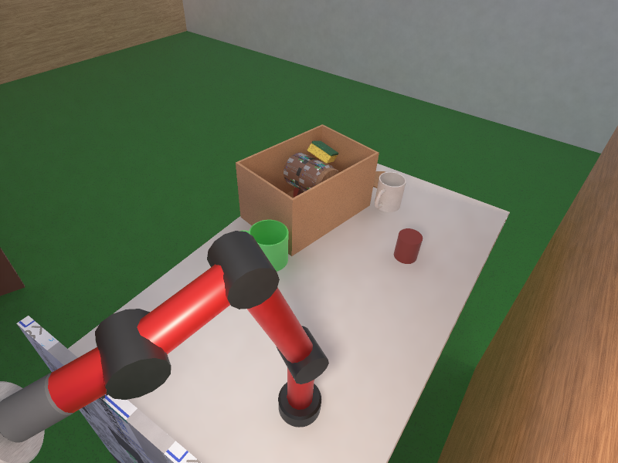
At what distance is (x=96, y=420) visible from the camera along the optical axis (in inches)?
31.39

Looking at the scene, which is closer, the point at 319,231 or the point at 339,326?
the point at 339,326

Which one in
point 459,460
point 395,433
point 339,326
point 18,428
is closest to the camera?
point 18,428

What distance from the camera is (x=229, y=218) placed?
2.207 metres

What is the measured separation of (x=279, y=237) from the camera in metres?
0.982

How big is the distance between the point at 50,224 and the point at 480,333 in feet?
7.035

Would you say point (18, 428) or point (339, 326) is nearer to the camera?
point (18, 428)

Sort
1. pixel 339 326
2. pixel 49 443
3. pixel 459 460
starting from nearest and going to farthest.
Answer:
pixel 339 326 < pixel 459 460 < pixel 49 443

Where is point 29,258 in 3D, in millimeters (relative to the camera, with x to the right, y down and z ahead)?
(-1315, 129, 1932)

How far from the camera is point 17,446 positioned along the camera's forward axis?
370mm

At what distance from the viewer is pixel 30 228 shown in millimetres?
2087

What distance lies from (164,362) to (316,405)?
38.5 cm

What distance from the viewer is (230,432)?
0.679m

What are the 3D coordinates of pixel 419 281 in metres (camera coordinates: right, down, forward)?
(0.254, 0.115, 0.947)

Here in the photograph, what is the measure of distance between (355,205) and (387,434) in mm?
578

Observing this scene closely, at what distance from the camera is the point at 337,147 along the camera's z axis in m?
1.132

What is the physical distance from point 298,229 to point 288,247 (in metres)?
0.057

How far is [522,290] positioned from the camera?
1.241 meters

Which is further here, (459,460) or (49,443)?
(49,443)

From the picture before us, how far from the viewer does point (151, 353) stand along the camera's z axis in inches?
14.24

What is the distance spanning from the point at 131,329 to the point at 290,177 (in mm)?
723

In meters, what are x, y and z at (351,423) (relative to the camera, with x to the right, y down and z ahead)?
(0.072, 0.326, 0.698)

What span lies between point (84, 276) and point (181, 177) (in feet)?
2.779
